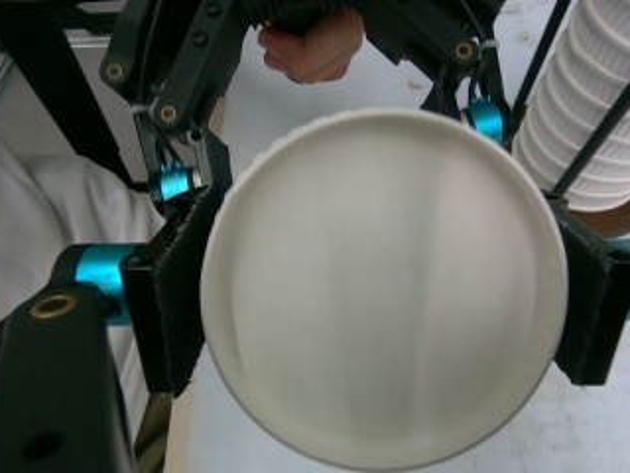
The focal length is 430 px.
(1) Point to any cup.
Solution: <382, 286>
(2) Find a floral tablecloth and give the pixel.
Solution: There isn't a floral tablecloth in this view.
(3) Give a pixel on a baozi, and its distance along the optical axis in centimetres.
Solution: There isn't a baozi in this view.
